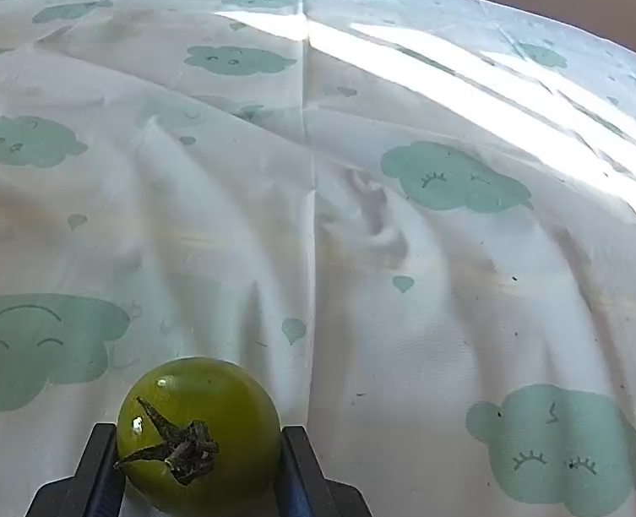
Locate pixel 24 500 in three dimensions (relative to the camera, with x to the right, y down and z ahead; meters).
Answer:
(-0.070, 0.060, 0.103)

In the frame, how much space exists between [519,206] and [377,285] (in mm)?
90

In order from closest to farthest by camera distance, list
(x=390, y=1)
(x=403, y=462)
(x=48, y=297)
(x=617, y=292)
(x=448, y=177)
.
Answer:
(x=403, y=462) → (x=48, y=297) → (x=617, y=292) → (x=448, y=177) → (x=390, y=1)

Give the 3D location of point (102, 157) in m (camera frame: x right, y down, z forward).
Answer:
(-0.090, -0.045, 0.207)

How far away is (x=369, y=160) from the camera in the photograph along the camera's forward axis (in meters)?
0.224

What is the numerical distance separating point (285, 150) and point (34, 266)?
114 mm

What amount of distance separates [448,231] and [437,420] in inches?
3.22

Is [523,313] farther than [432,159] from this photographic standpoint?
No

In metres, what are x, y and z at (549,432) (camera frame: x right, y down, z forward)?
(0.073, 0.050, 0.142)

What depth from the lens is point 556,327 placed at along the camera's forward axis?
171 mm

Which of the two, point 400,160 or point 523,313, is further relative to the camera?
point 400,160

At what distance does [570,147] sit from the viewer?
0.277 m

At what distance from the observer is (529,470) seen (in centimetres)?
13.2

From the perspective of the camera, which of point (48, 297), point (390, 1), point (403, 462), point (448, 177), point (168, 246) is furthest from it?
point (390, 1)

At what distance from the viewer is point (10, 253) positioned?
0.161 m

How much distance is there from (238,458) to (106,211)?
120 mm

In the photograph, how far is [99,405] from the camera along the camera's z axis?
0.127 m

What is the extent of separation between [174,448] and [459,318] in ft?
0.350

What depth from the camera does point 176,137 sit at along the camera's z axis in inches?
8.70

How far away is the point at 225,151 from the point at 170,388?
0.445 ft

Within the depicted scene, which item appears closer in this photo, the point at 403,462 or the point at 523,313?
the point at 403,462

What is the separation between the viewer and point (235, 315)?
15.5 cm

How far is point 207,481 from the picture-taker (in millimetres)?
95
